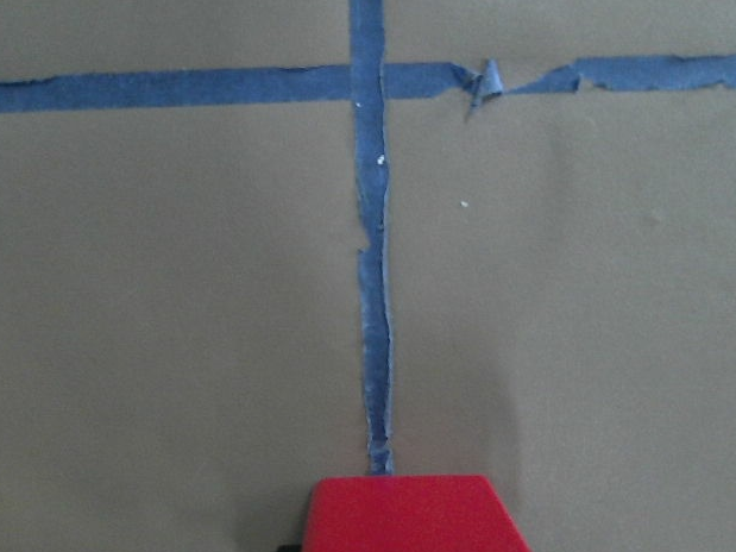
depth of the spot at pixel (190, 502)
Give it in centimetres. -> 16.2cm
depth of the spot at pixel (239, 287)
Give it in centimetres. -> 16.1cm
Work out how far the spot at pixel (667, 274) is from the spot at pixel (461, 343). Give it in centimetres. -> 6.4cm
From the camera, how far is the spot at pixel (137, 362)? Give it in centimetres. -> 16.1cm
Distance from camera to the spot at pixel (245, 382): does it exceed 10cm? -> yes
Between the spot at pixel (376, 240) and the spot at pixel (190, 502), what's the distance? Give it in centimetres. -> 9.4cm
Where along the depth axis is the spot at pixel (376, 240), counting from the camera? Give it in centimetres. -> 16.1cm
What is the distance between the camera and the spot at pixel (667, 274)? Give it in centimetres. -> 16.3cm
